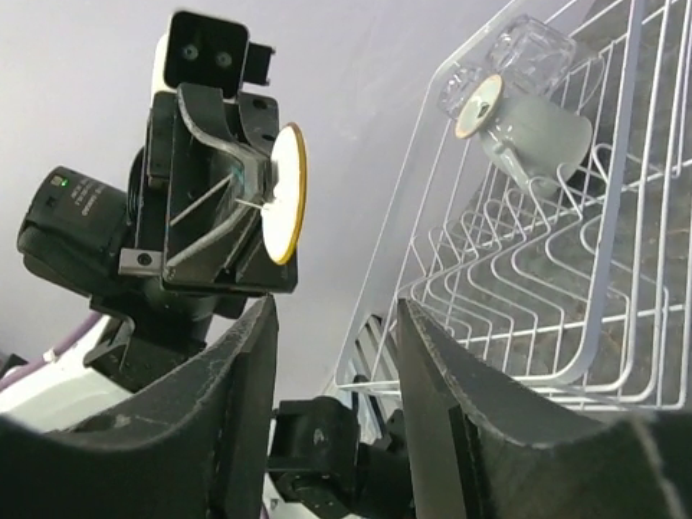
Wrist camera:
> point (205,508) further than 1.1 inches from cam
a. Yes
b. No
a
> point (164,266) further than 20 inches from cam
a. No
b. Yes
a
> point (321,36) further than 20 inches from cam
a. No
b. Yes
b
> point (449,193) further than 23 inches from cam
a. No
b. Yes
b
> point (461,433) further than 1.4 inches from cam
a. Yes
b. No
a
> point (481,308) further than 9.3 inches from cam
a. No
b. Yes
b
